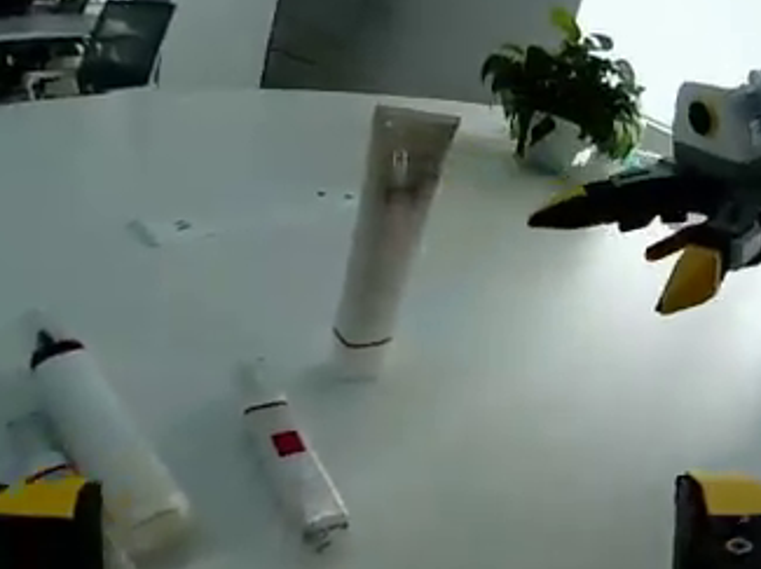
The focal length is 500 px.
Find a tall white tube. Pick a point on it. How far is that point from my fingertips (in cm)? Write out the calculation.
Where the fingertips would meet: pixel (383, 450), depth ≈ 12.4 cm
Tall white tube: pixel (413, 141), depth ≈ 26.8 cm
Forward = object depth - fingertip depth = 26.8 - 12.4 = 14.4 cm
Right of the fingertips ≈ 1.4 cm
Down from the fingertips ≈ -11.6 cm
Straight-line distance = sqrt(forward^2 + right^2 + down^2) = sqrt(14.4^2 + 1.4^2 + (-11.6)^2) = 18.5 cm
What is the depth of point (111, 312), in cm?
32.9
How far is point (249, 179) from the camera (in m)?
0.612
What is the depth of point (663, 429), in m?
0.362
